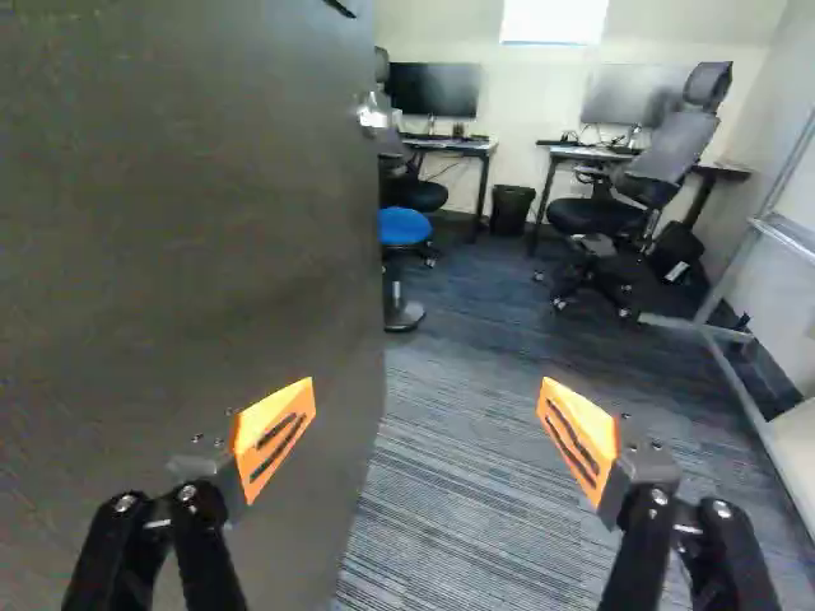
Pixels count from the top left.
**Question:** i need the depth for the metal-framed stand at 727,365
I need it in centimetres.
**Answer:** 132 centimetres

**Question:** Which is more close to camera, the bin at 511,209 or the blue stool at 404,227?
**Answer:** The blue stool

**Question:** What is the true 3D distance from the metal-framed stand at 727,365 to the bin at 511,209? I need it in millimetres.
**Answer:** 1897 millimetres

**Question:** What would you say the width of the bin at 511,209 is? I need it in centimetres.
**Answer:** 32 centimetres

